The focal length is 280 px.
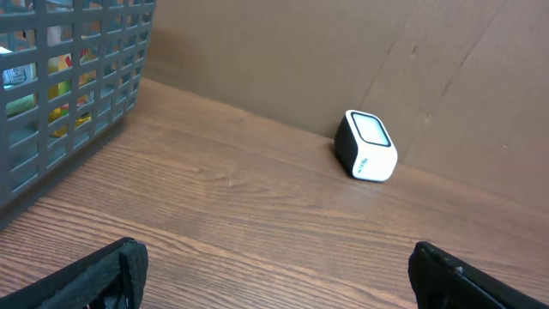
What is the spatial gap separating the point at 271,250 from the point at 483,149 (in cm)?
58.1

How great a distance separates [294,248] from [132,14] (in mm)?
312

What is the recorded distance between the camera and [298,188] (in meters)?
0.431

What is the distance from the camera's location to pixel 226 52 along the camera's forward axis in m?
0.578

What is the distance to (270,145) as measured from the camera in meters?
0.520

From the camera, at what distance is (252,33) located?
555 mm

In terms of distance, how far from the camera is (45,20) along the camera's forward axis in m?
0.186

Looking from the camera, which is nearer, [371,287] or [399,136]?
[371,287]

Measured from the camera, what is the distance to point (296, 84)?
0.595 metres

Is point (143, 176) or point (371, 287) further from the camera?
point (143, 176)

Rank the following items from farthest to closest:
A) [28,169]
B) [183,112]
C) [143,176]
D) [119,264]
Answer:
[183,112] → [143,176] → [28,169] → [119,264]

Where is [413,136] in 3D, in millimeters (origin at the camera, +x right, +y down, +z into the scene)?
(311, -43, 625)

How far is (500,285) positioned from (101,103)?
1.142 feet

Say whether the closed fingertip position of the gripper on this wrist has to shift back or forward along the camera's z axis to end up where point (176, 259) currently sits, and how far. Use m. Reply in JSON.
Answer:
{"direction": "forward", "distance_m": 0.172}

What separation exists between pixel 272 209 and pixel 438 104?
447 millimetres

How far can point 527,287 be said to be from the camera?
0.403 m

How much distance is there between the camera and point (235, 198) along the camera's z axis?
0.367 metres

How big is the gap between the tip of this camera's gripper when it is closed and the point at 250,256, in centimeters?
21.8

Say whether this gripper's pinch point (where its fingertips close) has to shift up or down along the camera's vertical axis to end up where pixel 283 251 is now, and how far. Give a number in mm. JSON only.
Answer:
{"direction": "down", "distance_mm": 76}

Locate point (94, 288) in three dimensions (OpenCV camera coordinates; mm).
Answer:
(-48, 35, 73)

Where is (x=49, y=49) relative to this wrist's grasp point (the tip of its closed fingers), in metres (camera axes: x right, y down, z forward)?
(-0.162, -0.110, 0.104)

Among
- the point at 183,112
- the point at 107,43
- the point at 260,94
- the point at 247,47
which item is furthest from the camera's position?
the point at 260,94

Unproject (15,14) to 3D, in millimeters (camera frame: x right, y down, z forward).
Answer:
(-155, -84, 166)

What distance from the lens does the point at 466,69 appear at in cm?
54.7

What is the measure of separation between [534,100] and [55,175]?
0.820 meters

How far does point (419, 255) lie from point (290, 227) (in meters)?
0.272

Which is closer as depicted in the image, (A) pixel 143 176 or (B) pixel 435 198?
(A) pixel 143 176
